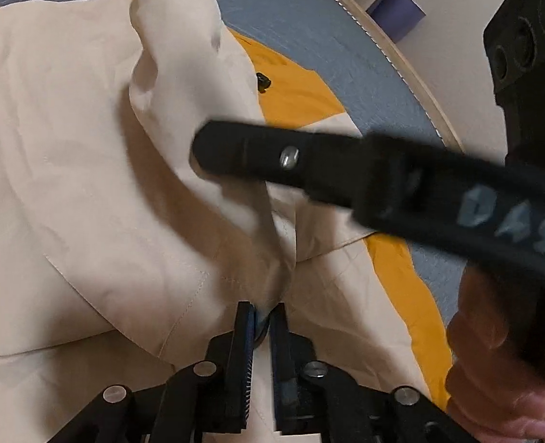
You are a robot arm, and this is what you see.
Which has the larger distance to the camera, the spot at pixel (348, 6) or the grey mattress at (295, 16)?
spot at pixel (348, 6)
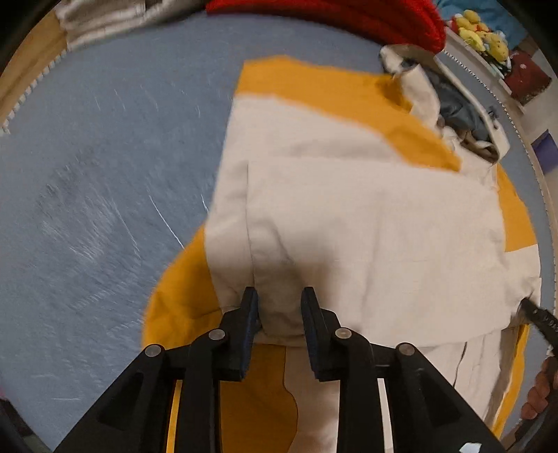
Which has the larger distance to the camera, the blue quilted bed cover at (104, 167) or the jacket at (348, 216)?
blue quilted bed cover
